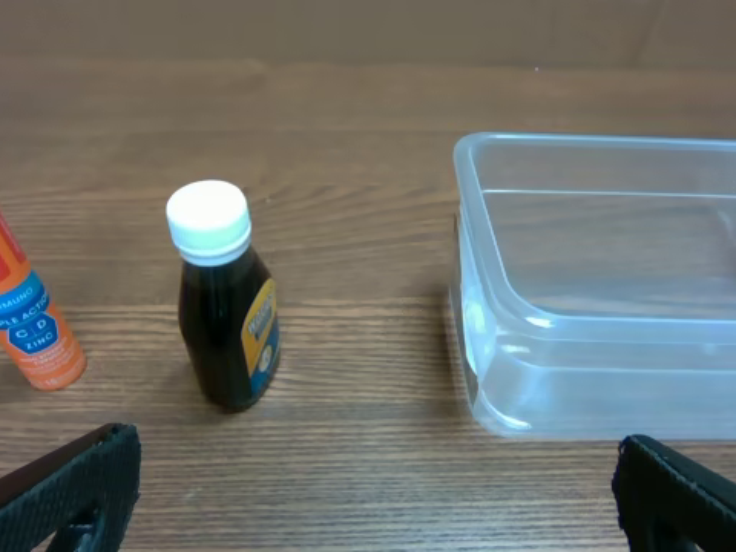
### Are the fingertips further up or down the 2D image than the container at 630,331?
Down.

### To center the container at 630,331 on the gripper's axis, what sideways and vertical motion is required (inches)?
3.5 in right, then 0.8 in down.

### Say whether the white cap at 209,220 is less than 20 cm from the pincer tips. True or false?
True.

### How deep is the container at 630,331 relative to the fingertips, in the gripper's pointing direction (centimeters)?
7.6 cm.

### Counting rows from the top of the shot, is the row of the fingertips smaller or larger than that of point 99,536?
Smaller.

